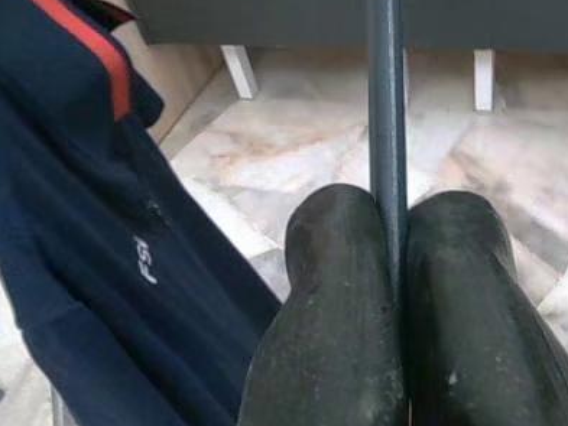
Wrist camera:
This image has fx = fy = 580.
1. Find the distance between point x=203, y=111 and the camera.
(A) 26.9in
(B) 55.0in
B
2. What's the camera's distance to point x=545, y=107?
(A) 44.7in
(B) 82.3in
A
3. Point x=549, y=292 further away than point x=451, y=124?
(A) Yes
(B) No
B
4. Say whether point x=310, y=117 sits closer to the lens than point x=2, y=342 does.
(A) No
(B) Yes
A
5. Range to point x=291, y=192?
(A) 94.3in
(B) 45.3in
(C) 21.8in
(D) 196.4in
B
